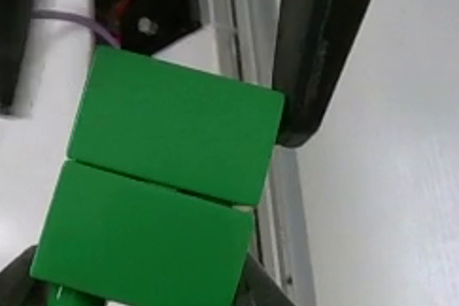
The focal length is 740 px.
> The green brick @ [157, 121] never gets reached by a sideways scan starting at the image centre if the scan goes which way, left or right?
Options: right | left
right
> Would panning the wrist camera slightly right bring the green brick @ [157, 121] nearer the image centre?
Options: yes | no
no
